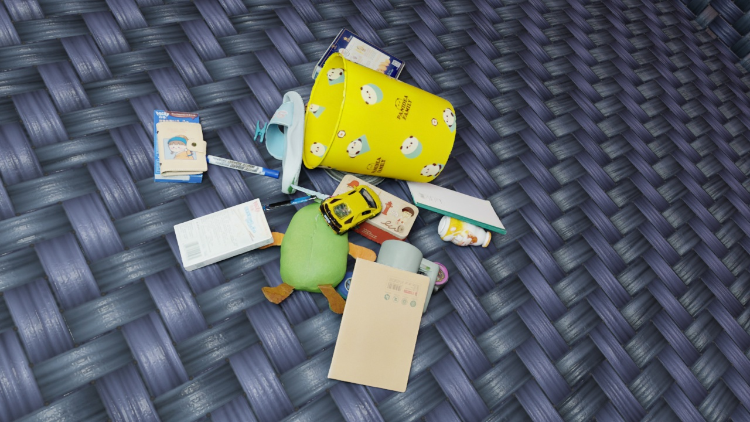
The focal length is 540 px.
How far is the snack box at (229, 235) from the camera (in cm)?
94.8
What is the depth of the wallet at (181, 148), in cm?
101.1
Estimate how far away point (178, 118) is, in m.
1.026
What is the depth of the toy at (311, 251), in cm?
98.4
